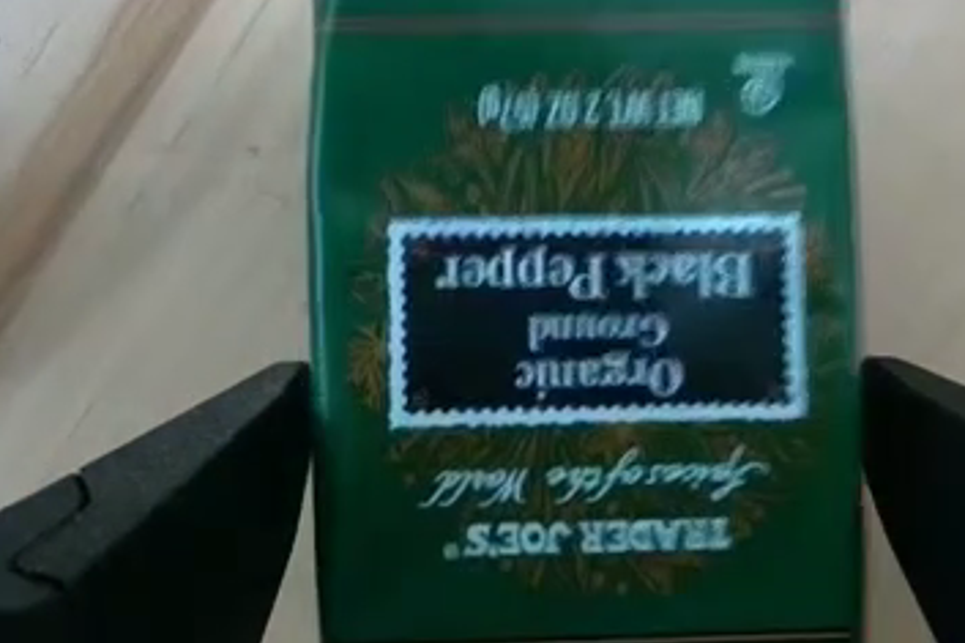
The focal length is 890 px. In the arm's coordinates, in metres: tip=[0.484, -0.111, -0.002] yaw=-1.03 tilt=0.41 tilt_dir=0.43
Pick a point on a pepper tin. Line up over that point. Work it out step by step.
Pepper tin: at (575, 209)
Spot straight below the gripper: (590, 395)
Gap right in the image: about -0.004 m
Gap up in the image: about 0.021 m
Image right, in the arm's axes = (cos(yaw), sin(yaw)) = (cos(-1.03), sin(-1.03)) = (0.515, -0.857)
Image up, in the arm's axes = (-sin(yaw), cos(yaw)) = (0.857, 0.515)
Move = gap right * image right + gap up * image up = -0.004 * (0.515, -0.857) + 0.021 * (0.857, 0.515) = (0.016, 0.014) m
Target = tip + move = (0.484, -0.111) + (0.016, 0.014) = (0.500, -0.097) m
Length of the move = sqrt(0.016^2 + 0.014^2) = 0.021 m
Lined up before moving (within 0.02 m)? 0.021 >= 0.02, so no
